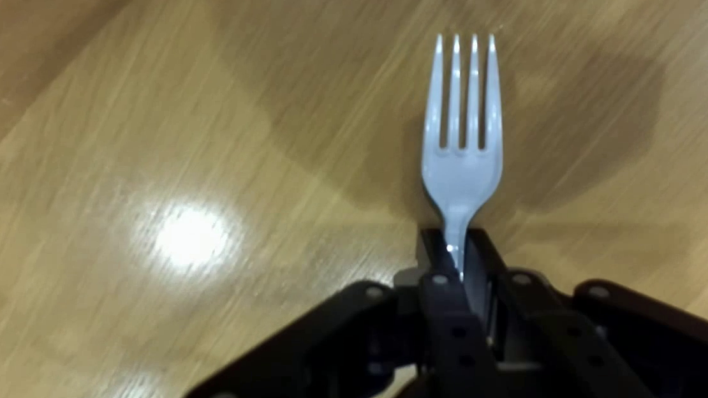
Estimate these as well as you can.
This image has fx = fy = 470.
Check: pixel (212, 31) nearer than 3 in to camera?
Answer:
no
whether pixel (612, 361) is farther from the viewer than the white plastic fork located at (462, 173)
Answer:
no
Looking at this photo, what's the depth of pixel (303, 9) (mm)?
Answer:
Pixel (303, 9) sits about 158 mm away.
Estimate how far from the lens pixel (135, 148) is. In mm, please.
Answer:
About 174 mm.
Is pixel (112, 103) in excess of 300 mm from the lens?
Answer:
no
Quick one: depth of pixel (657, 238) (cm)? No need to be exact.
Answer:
I'd estimate 18 cm.
